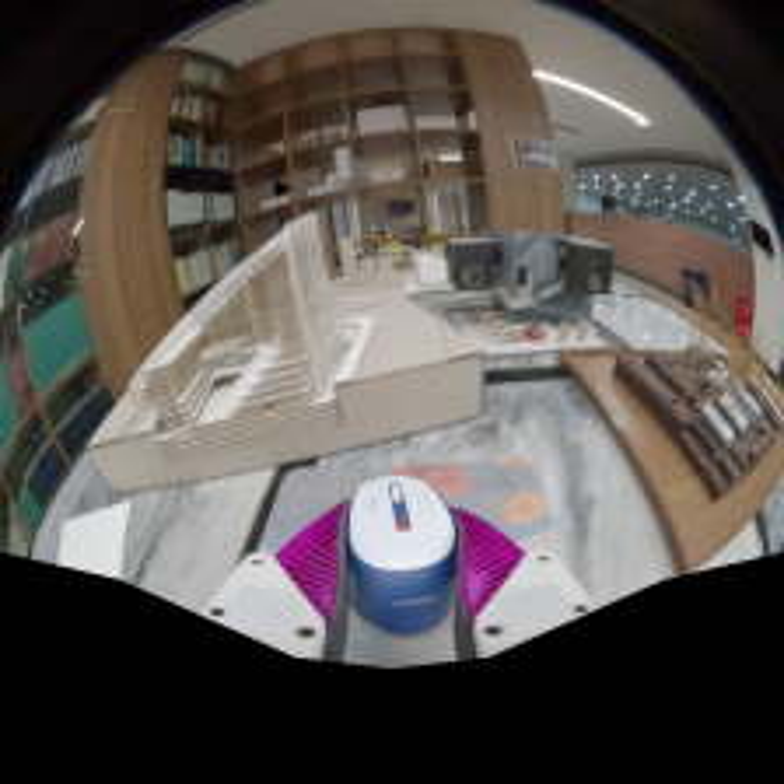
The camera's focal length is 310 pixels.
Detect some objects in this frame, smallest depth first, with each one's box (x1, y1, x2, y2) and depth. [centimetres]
- white architectural model: [130, 217, 346, 458]; 32.2 cm
- black box: [564, 238, 612, 294]; 41.3 cm
- black box: [444, 238, 500, 290]; 54.7 cm

